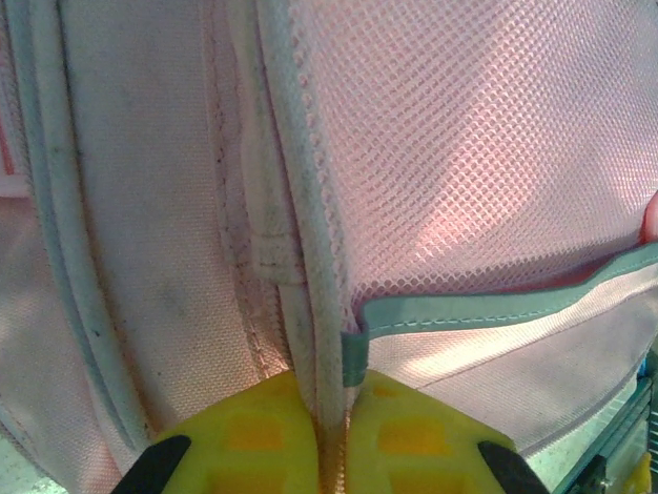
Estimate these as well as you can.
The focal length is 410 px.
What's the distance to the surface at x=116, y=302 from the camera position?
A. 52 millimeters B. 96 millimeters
B
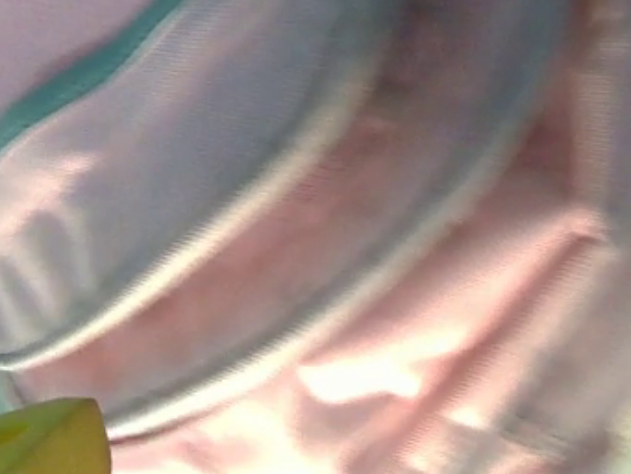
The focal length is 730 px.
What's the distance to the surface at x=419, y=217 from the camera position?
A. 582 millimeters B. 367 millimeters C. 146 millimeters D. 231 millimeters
C
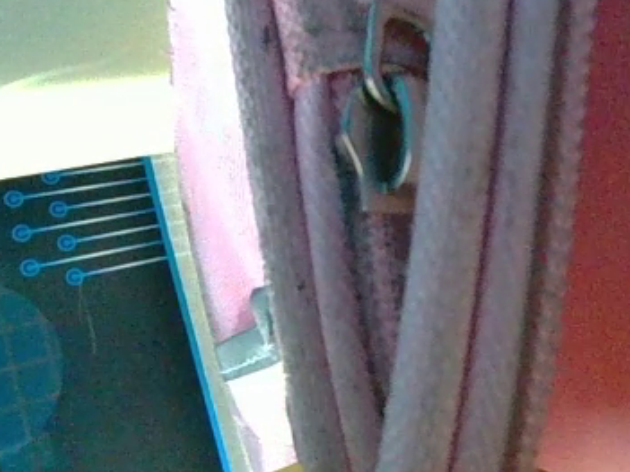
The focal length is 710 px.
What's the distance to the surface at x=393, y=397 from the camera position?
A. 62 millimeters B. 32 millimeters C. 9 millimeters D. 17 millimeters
A
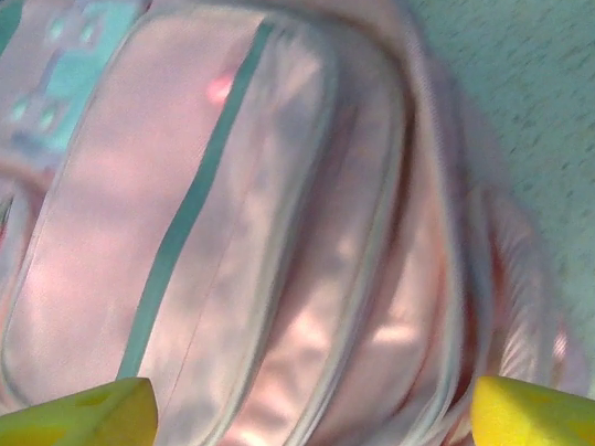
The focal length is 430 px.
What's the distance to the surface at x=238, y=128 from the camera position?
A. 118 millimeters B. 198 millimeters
B
